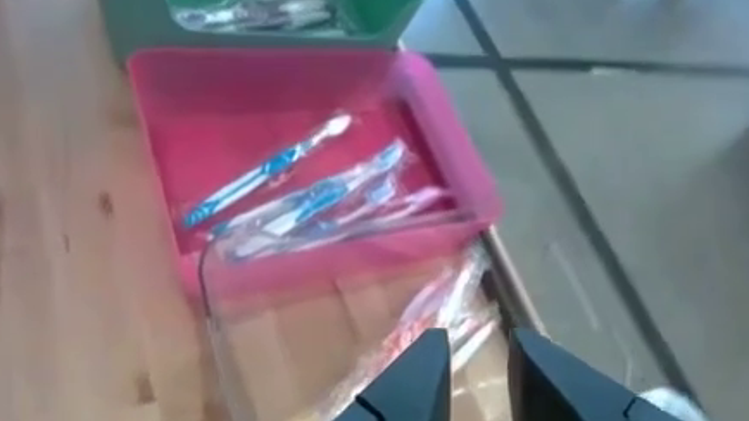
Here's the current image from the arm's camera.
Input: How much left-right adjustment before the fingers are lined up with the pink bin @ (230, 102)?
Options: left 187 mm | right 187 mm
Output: left 187 mm
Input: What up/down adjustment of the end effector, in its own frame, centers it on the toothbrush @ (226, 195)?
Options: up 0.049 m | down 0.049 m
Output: down 0.049 m
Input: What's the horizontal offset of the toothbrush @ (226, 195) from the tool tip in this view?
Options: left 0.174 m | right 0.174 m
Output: left 0.174 m
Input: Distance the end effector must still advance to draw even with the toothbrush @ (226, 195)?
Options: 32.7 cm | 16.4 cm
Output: 32.7 cm
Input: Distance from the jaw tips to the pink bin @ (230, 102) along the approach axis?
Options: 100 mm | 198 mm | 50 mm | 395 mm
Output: 395 mm
